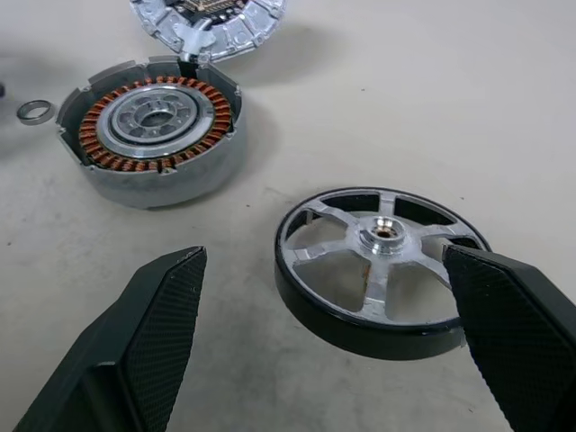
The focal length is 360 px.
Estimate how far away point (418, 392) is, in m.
0.129
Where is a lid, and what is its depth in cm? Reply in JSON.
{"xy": [204, 31], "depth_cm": 20.4}
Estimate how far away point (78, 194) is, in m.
0.186
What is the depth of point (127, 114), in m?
0.186
